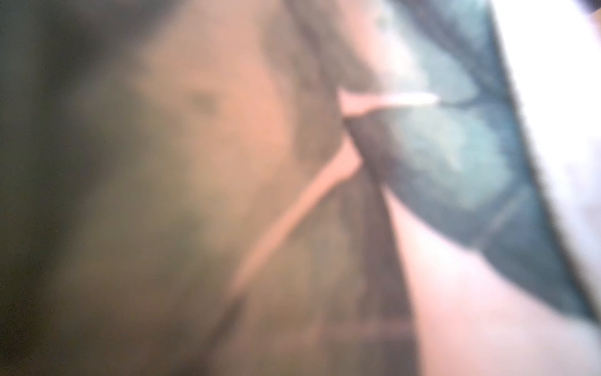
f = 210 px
<question>How far from the camera would you say the point at (x=422, y=355) is in centimetres? Just the number.</question>
<answer>4.8</answer>
<question>How far from the camera would you say the point at (x=166, y=350) is in centimetres? Just the number.</question>
<answer>4.0</answer>
<question>How far from the camera would you say the point at (x=383, y=298) is in centimetres? Just the number.</question>
<answer>4.2</answer>
<question>How far from the camera would you say the point at (x=178, y=326) is in centimetres? Just the number.</question>
<answer>3.7</answer>
